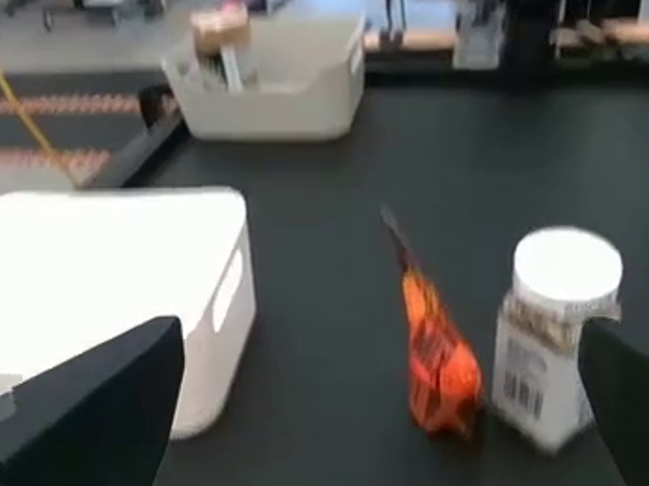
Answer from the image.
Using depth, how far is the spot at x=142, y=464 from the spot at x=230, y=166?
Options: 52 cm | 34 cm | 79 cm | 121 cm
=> 52 cm
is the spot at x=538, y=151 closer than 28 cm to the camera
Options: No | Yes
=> No
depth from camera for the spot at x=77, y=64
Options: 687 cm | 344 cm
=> 344 cm
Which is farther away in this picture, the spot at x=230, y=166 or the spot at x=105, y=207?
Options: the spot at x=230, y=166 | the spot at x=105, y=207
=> the spot at x=230, y=166
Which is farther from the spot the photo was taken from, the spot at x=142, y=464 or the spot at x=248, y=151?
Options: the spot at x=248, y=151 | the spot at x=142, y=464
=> the spot at x=248, y=151
